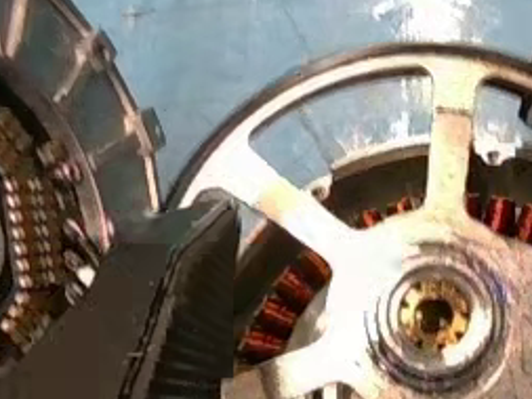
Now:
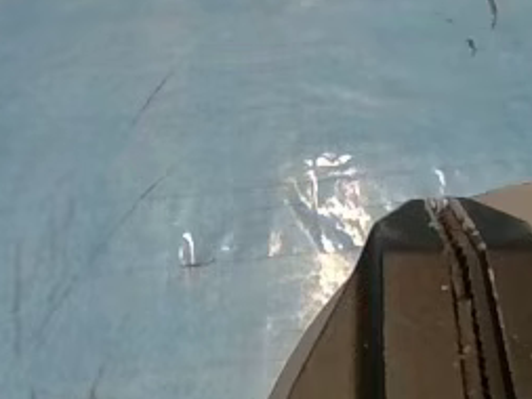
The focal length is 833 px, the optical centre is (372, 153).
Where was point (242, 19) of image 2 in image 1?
out of view
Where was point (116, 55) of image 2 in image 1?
out of view
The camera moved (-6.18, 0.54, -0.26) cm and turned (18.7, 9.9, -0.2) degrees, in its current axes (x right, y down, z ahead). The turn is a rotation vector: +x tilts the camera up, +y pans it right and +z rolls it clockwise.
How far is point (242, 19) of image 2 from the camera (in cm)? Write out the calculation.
Same point in image 1: out of view, so can't triangulate
Depth by eye ~ 35.0 cm
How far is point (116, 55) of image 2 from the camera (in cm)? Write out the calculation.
Same point in image 1: out of view, so can't triangulate
Depth by eye ~ 32.8 cm
